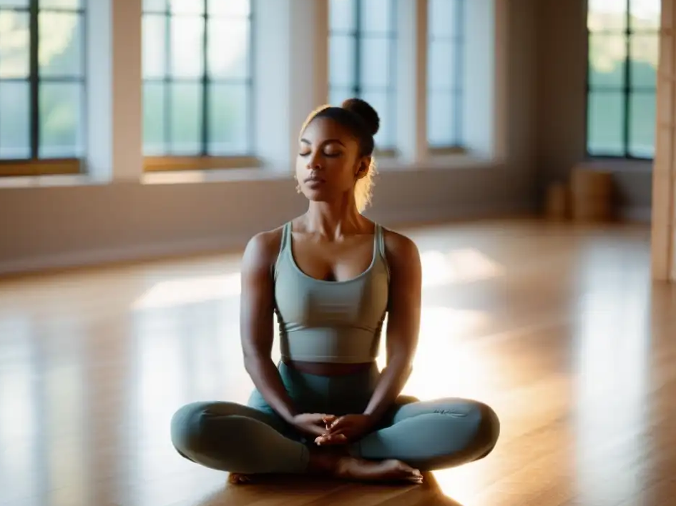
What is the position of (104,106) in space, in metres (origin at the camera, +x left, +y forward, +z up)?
(1.56, 8.82, 0.98)

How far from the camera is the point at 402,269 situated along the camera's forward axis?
3.55 m

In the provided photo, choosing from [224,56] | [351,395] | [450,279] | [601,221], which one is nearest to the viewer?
[351,395]

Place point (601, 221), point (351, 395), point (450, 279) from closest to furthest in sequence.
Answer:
point (351, 395) → point (450, 279) → point (601, 221)

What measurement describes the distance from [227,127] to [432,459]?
7.04 m

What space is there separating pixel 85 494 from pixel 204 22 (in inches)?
272

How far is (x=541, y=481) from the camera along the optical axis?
3.52 metres

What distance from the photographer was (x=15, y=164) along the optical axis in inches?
340

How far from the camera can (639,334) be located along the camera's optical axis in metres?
5.95

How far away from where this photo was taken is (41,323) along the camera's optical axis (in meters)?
6.21

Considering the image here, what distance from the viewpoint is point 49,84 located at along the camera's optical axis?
8764 millimetres

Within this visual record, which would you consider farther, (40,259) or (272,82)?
(272,82)

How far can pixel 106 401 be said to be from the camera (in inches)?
178

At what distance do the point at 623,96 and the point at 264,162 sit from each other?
404cm

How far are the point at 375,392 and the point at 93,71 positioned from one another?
5894mm

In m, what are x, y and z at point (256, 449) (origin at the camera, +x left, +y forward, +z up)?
(0.21, 3.35, -0.50)

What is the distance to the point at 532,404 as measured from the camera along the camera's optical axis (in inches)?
178

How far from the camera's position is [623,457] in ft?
12.4

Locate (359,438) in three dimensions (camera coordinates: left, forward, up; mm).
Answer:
(-56, 3457, -488)

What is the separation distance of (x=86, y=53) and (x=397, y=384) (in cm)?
599

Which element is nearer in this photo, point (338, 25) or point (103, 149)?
point (103, 149)

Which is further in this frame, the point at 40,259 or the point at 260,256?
the point at 40,259

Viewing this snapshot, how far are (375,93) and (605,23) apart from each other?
8.72ft
